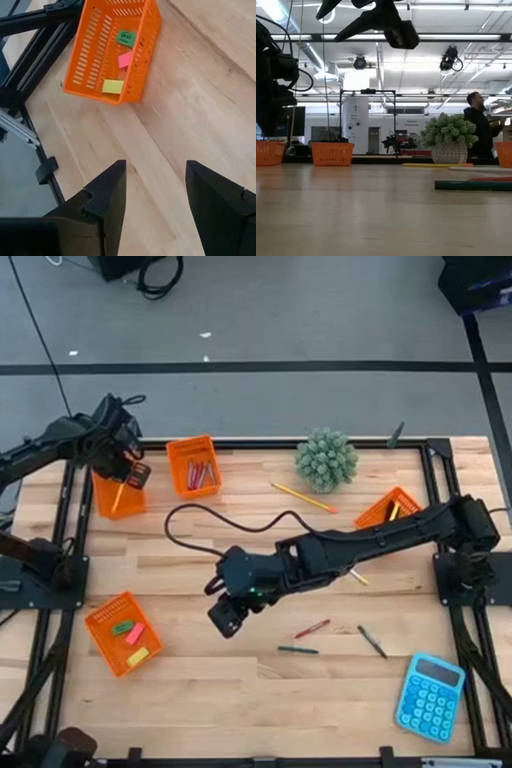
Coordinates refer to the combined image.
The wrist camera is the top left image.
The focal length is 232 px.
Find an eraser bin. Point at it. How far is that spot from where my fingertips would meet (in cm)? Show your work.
Where the fingertips would meet: at (159, 168), depth ≈ 10.9 cm
Eraser bin: at (114, 49), depth ≈ 36.7 cm
Forward = object depth - fingertip depth = 36.7 - 10.9 = 25.8 cm
Right of the fingertips ≈ -4.7 cm
Down from the fingertips ≈ -14.5 cm
Distance = sqrt(forward^2 + right^2 + down^2) = sqrt(25.8^2 + (-4.7)^2 + (-14.5)^2) = 30.0 cm
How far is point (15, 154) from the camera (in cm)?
200.0
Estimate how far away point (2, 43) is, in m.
0.574
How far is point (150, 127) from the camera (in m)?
0.319
